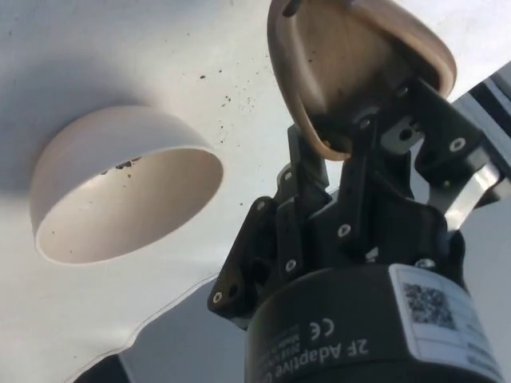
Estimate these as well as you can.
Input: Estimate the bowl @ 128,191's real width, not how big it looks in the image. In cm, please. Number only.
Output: 10.4
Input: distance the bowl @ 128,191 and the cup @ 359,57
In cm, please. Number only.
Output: 21.0
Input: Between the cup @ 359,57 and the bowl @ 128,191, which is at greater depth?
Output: bowl
